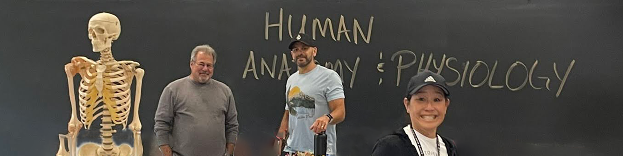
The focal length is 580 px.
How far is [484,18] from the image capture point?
417 centimetres

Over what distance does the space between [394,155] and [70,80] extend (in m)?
2.09

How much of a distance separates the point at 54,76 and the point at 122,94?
4.73ft

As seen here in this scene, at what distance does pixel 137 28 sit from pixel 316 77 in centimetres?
168

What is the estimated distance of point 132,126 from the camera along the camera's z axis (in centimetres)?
329

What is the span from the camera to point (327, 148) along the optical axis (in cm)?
340

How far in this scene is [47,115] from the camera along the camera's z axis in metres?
4.41

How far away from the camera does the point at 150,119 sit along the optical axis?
4.38 meters

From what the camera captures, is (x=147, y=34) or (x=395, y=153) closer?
(x=395, y=153)

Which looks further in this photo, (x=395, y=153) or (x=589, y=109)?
(x=589, y=109)

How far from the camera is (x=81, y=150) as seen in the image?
3314mm

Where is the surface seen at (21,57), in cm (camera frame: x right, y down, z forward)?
(-218, -15, 438)

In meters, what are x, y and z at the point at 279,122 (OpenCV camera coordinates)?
(-0.24, 0.33, 4.35)

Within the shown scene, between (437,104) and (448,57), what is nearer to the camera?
(437,104)

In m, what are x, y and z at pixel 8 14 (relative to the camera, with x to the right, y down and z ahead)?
(-2.28, -0.48, 4.36)

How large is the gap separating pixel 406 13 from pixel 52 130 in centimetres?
282

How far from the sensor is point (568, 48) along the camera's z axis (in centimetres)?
414

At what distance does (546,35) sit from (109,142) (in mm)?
3022

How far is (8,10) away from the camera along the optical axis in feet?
14.3

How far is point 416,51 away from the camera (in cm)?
423

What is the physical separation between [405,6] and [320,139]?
246cm
